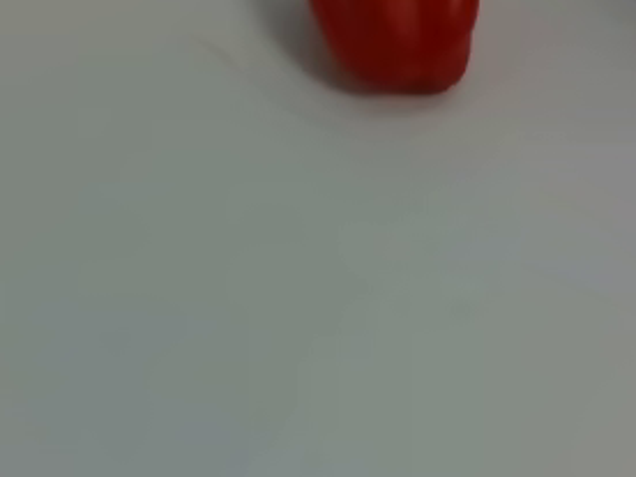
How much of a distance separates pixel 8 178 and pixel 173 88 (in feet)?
0.258

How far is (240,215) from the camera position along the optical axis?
51.0 centimetres

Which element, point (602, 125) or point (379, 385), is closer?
point (379, 385)

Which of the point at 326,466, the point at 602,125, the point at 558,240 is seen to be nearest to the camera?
the point at 326,466

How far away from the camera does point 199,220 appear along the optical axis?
0.508 meters

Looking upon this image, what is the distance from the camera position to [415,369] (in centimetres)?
46.6

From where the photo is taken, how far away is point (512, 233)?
0.509 metres

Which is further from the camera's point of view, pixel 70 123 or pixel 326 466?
pixel 70 123

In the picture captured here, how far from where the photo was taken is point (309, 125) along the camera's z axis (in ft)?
1.784

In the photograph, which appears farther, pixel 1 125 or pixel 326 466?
pixel 1 125

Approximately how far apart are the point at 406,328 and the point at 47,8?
0.219 m

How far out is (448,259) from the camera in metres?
0.499

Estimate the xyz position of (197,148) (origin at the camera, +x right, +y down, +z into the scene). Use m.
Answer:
(-0.046, -0.034, 0.533)

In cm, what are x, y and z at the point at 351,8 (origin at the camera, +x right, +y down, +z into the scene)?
(1.2, -8.7, 53.5)

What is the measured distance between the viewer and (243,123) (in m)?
0.543

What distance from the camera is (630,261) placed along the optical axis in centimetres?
50.3

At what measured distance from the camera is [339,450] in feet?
1.453

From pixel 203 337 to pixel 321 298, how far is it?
0.144ft

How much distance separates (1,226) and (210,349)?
95mm

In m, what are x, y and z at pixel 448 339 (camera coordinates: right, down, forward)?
(0.044, 0.034, 0.475)

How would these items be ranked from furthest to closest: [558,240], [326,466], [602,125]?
[602,125], [558,240], [326,466]

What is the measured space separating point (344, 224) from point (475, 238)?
1.85 inches

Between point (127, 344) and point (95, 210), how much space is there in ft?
0.209
